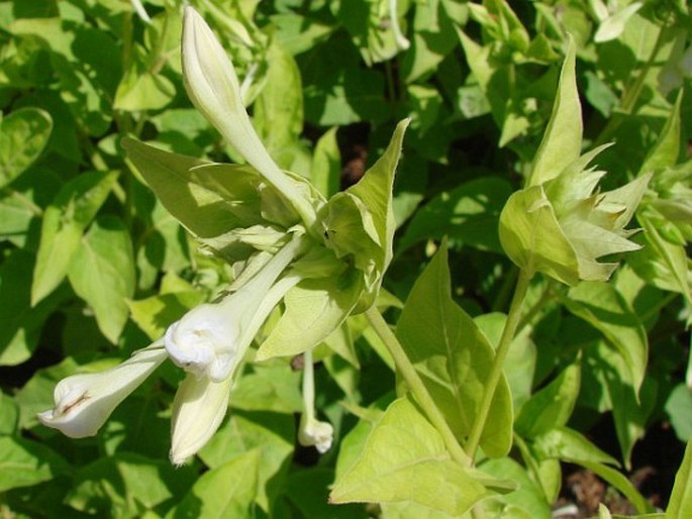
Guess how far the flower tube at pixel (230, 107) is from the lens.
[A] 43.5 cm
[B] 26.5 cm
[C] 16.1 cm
B

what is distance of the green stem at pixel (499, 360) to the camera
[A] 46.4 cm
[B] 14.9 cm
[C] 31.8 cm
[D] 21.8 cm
C

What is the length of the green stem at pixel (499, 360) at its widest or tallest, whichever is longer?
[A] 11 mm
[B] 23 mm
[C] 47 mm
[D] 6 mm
C

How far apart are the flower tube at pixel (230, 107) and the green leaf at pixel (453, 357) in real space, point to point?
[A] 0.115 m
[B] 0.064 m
A

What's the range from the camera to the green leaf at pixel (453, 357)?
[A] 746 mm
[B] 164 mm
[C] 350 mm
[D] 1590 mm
C

